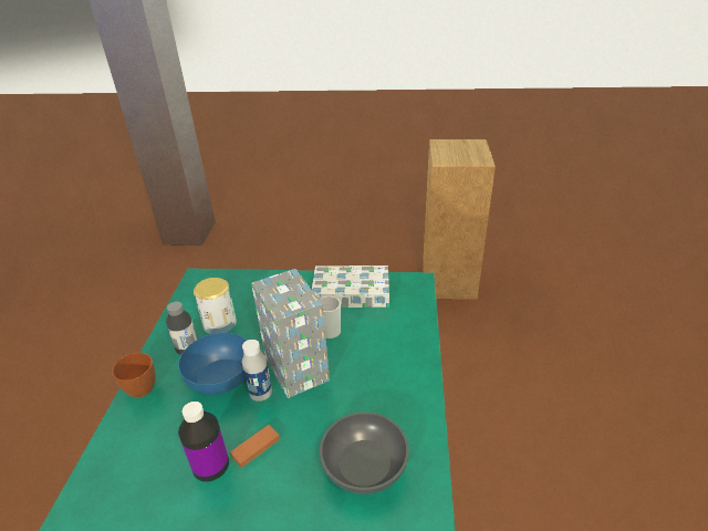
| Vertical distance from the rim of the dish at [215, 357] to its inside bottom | 2.1 inches |
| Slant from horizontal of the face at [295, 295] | 0 deg |
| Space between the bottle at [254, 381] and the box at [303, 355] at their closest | 0.7 inches |
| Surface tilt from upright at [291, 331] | 0 deg |
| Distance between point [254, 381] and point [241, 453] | 5.1 inches |
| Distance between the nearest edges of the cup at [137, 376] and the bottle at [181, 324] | 2.7 inches |
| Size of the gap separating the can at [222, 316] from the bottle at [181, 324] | 1.1 inches |
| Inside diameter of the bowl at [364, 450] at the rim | 5.4 inches |
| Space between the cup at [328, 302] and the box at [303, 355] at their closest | 1.5 inches |
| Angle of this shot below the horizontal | 36 deg |
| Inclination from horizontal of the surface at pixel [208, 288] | 0 deg |
